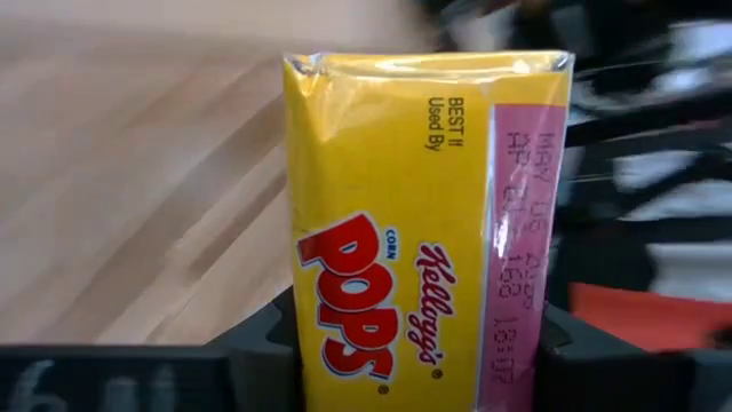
The spot at 498,134 is it farther from camera than the spot at 130,72? (yes/no)
Answer: no
I'm wondering how far the spot at 142,188 is from the spot at 504,271.
Answer: 0.380 metres
How far is the spot at 197,158 from where the picture was taken?
Answer: Looks like 0.392 metres.
the spot at 142,188 or the spot at 256,267 nearer to camera
Answer: Pretty sure it's the spot at 142,188.
For this image, is the camera closer to the spot at 504,271 or not, when compared with the spot at 148,32? (yes/no)
Answer: yes
